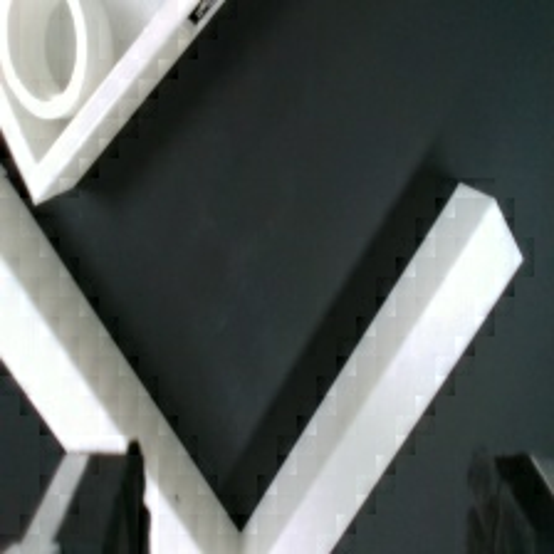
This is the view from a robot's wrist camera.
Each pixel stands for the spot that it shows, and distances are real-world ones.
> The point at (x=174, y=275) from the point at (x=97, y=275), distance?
3.6 cm
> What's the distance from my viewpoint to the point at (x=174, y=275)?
18.9 cm
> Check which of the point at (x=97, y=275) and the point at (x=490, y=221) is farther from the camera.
The point at (x=97, y=275)
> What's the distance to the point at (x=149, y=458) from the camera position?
17.5 cm
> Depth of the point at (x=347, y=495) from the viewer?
17.4 cm
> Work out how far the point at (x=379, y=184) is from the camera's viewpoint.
18.7 cm
